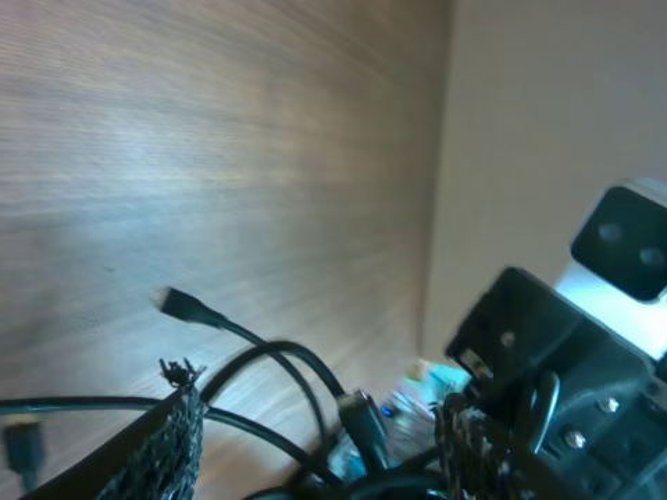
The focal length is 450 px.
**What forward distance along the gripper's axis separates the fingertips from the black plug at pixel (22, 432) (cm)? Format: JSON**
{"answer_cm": 10.4}

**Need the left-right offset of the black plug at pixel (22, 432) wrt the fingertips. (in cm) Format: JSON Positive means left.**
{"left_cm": 16.6}

